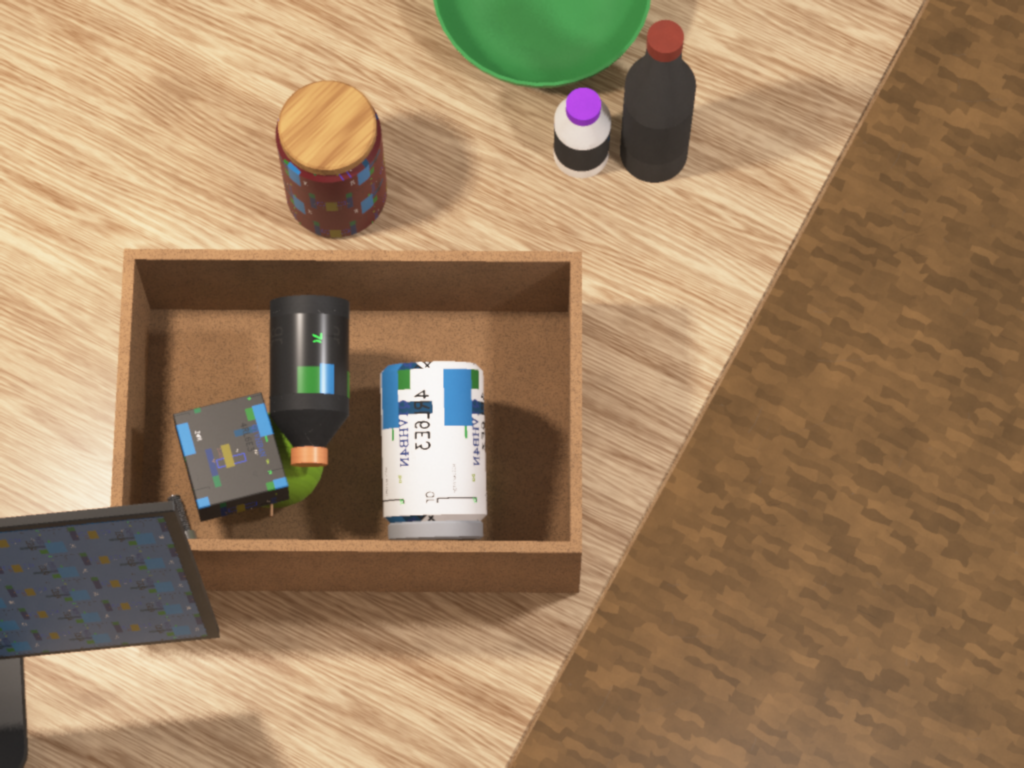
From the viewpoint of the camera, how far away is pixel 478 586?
2.562 metres

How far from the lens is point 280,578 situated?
100.13 inches

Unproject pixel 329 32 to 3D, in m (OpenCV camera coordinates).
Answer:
(-0.163, -0.314, 2.753)

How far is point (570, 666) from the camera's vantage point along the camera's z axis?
329.1cm

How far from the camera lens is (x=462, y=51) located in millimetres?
2689

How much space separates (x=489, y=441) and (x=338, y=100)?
1.038ft

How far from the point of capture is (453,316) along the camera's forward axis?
265.8 cm

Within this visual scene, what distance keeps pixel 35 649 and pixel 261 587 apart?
21.2 cm

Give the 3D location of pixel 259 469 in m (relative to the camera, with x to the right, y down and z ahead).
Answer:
(-0.204, 0.069, 2.490)

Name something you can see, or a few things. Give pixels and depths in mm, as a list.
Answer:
- jar (332,158): 2551 mm

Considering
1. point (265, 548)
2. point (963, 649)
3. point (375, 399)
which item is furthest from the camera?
point (963, 649)

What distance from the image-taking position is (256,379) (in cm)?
264.0

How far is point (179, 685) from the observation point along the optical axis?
255.3 cm

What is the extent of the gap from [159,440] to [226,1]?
1.374 ft

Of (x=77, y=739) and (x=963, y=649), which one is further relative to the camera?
(x=963, y=649)

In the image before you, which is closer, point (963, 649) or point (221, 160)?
point (221, 160)

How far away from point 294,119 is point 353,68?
0.630 ft

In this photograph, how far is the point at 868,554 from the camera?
3.332 m
